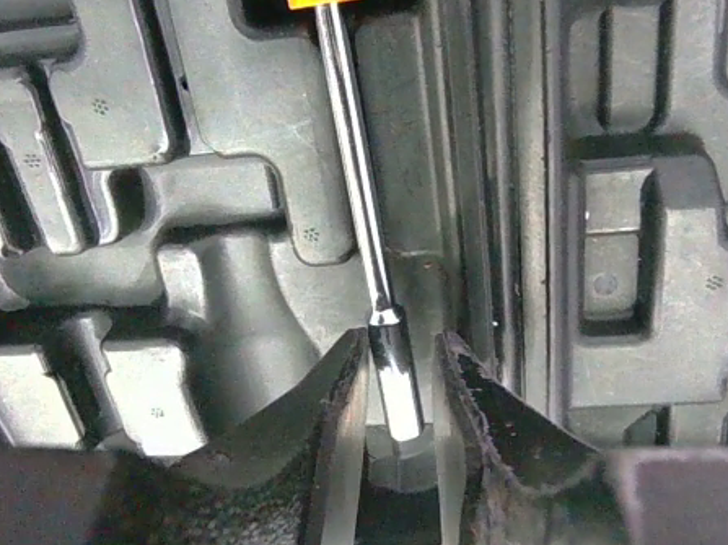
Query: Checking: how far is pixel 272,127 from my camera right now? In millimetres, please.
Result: Around 132 millimetres
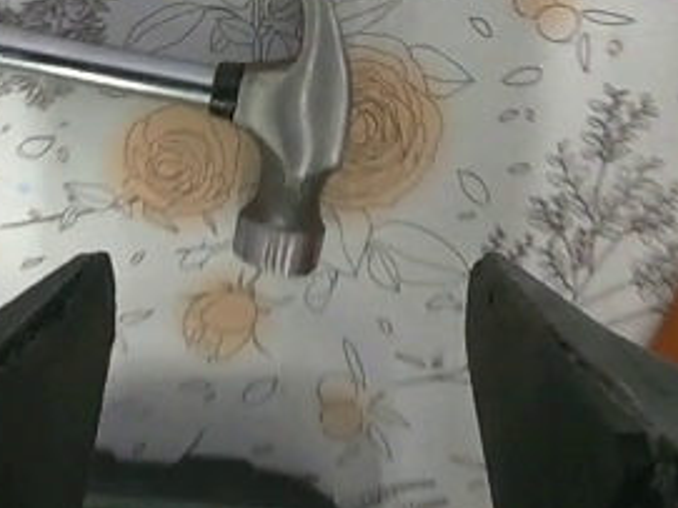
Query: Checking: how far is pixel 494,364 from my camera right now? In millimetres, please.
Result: Around 132 millimetres
